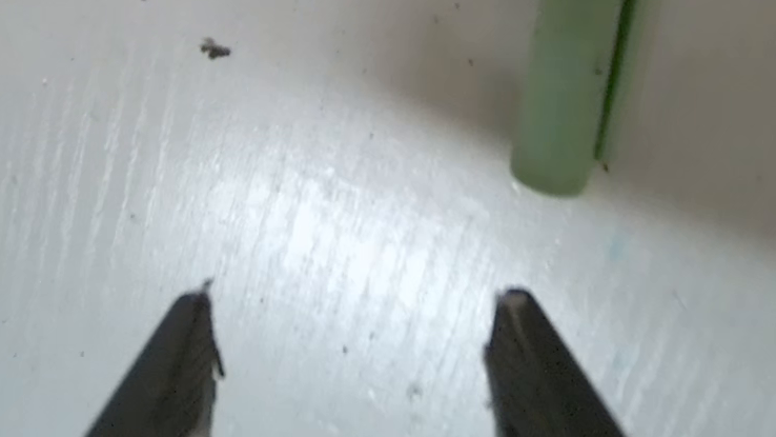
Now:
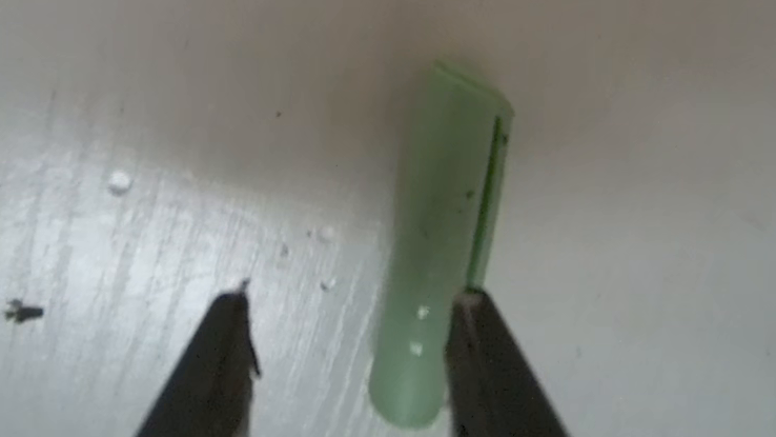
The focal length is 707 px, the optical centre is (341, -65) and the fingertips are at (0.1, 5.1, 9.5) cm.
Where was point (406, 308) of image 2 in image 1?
[550, 64]
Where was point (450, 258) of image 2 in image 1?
[596, 14]
